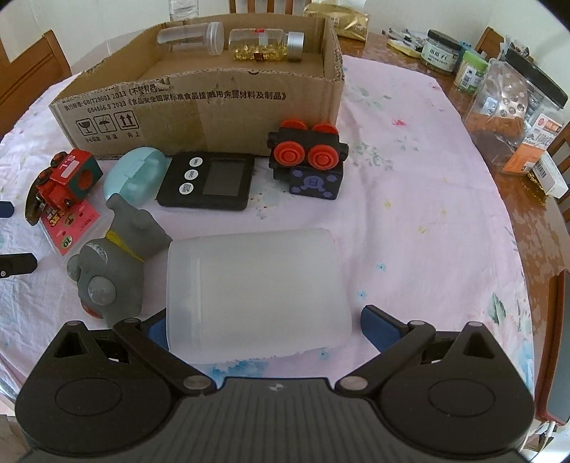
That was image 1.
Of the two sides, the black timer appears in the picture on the left.
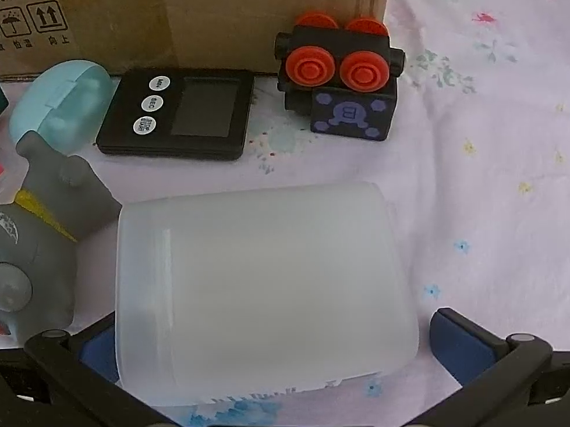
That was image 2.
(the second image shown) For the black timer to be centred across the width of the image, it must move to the right.
